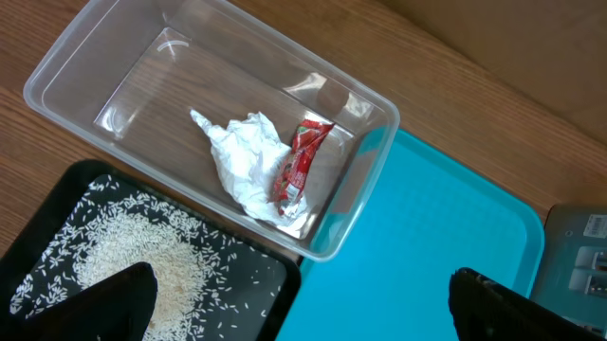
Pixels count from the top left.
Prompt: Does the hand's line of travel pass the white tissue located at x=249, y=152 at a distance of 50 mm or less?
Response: no

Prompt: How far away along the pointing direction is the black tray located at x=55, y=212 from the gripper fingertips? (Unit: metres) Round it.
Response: About 0.20 m, forward only.

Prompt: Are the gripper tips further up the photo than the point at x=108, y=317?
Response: Yes.

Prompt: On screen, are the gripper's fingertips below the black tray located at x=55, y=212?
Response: Yes.

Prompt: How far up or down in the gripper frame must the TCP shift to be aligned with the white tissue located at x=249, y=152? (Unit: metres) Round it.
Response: Move the gripper 0.06 m down.

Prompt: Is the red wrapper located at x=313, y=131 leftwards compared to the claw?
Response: no

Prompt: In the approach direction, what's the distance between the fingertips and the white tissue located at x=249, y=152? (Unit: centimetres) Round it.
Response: Still 25 cm.

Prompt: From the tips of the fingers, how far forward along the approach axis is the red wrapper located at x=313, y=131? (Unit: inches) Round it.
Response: 12 in from the fingertips.

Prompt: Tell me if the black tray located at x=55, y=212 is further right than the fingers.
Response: no

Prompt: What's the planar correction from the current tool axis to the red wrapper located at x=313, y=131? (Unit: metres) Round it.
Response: It's 0.01 m right and 0.05 m down in the gripper's frame.

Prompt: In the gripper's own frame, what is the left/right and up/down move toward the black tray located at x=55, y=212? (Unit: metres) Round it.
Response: Aligning the claw with the black tray located at x=55, y=212 in the gripper frame takes 0.27 m left and 0.11 m down.

